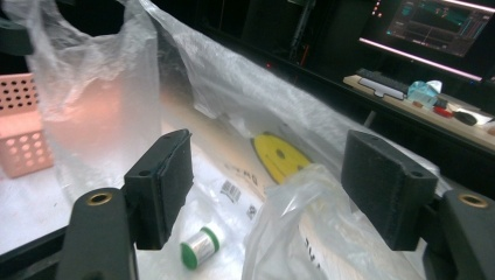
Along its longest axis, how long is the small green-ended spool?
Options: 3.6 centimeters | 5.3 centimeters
5.3 centimeters
